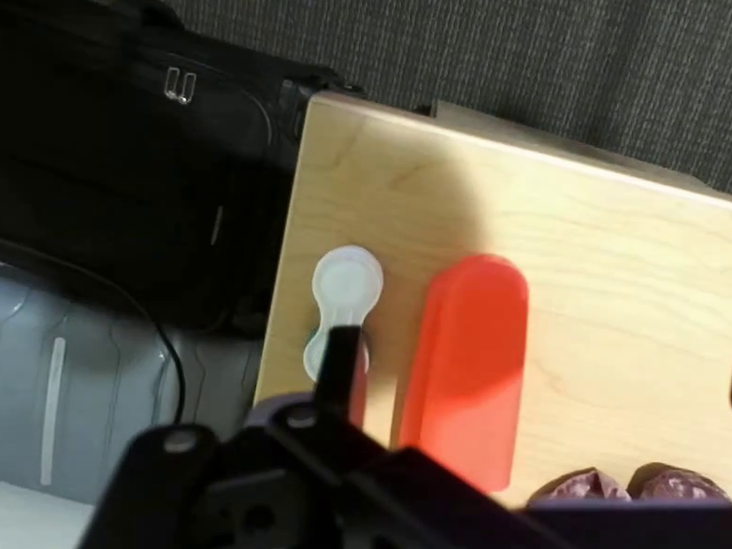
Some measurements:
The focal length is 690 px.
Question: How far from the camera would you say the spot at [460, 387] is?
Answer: 26.8 centimetres or so.

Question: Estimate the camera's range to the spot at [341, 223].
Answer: Maybe 30.9 centimetres.

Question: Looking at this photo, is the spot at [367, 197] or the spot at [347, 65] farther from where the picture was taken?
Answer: The spot at [347, 65], by depth.

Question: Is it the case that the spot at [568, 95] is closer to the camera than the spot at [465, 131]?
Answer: nope

